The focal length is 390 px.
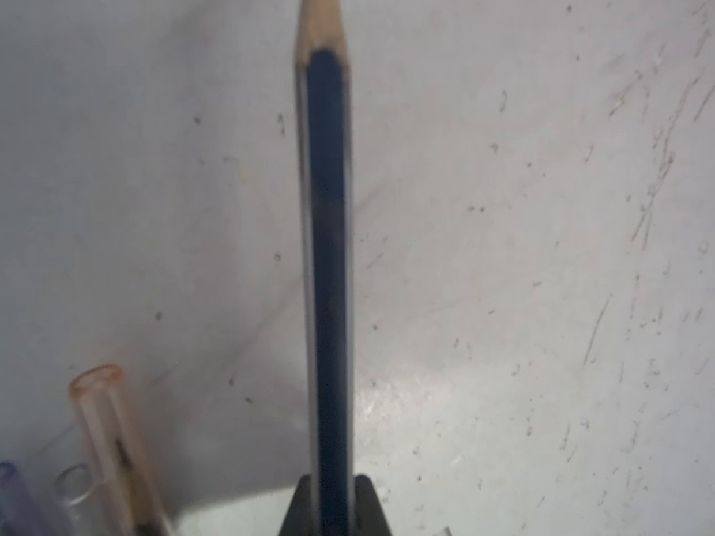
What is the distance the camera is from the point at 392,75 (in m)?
0.088

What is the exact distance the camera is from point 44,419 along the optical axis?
0.261 feet

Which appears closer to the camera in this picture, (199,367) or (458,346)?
(199,367)

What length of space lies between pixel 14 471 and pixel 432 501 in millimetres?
106

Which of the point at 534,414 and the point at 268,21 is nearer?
the point at 268,21

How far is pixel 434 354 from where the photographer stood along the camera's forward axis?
10.6 centimetres

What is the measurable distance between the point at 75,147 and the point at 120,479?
68mm

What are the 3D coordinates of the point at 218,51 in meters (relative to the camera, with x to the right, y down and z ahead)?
(-0.028, -0.040, 0.077)

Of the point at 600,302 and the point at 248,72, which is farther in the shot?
the point at 600,302

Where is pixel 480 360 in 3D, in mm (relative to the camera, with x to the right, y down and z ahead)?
(34, 25, 111)

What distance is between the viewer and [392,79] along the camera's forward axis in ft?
0.289

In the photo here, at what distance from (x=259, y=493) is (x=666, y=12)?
0.158 m

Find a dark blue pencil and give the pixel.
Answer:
(328, 237)

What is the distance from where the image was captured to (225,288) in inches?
3.38

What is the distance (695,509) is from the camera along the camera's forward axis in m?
0.159

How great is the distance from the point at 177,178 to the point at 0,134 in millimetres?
31

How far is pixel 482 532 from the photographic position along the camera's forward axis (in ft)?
0.410

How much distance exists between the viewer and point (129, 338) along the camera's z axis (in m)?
0.082
